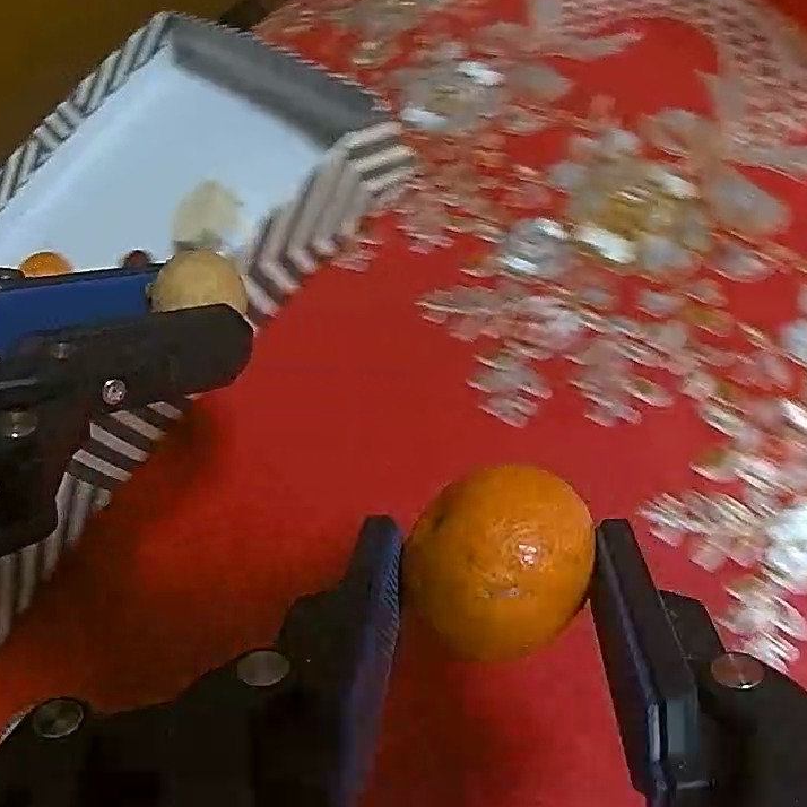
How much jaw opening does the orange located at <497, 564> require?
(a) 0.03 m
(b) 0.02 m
a
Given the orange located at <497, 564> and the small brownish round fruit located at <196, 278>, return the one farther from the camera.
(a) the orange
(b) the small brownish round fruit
b
